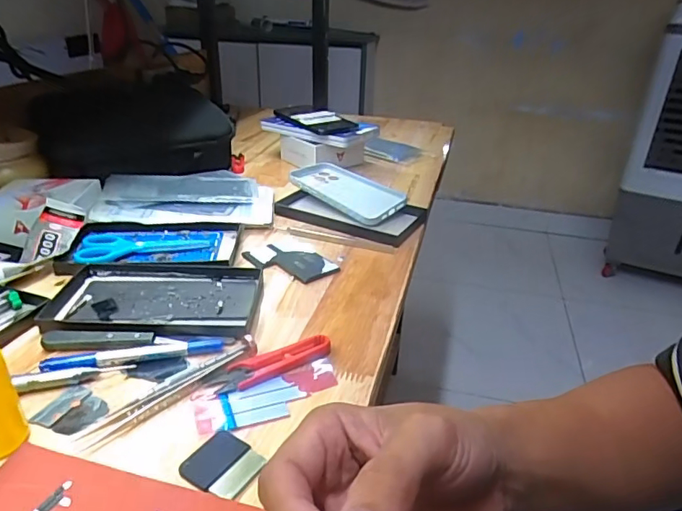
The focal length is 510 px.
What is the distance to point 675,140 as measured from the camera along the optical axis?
143.1 centimetres

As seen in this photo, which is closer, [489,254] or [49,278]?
[49,278]

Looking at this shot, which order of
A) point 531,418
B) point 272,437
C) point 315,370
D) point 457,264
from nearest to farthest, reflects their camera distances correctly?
point 531,418 < point 272,437 < point 315,370 < point 457,264

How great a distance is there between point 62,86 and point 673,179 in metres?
1.55

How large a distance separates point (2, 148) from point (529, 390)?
1.39 metres

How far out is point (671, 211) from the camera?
1521 mm

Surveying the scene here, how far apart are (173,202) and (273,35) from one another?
50.53 inches

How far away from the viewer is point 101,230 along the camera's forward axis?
56.8 centimetres

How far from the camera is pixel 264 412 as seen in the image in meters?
0.35

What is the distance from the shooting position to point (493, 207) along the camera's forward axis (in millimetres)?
2059

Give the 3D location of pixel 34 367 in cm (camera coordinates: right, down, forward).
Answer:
(-22.9, 8.4, 37.7)

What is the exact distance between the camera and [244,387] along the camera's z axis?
368 millimetres

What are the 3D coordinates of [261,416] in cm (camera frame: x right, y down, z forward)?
(-5.5, 11.1, 34.7)

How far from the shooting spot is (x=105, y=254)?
0.51 metres

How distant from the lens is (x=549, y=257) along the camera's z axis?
1891 millimetres

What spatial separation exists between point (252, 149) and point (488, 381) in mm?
974

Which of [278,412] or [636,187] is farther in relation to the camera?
[636,187]

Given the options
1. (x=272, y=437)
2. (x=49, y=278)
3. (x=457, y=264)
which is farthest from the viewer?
(x=457, y=264)

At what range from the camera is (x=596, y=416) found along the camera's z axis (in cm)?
29.7

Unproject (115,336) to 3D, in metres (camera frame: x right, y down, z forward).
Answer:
(-0.179, 0.064, 0.401)

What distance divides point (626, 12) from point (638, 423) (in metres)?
1.54

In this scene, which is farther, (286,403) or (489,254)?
(489,254)

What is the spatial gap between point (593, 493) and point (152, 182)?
560 millimetres
